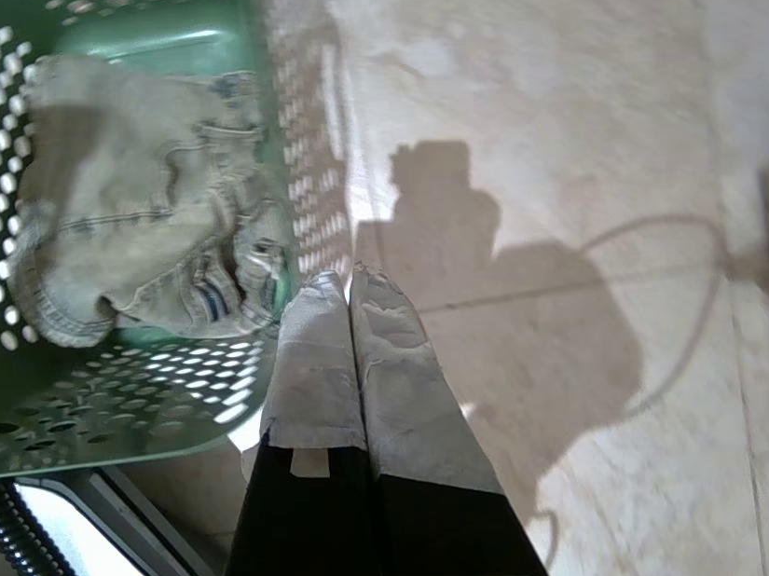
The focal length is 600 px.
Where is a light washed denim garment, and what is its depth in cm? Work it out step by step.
Location: (151, 239)
Endpoints: (19, 195), (289, 222)
Span in the image = sqrt((289 - 19)^2 + (222 - 195)^2) = 271 px
True span: about 23.2 cm
Distance = focal length * true span / span in the image = 600 * 23.2 / 271 = 51.4 cm
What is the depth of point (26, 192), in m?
0.507
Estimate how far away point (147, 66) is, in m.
0.583
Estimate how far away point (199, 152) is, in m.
0.528
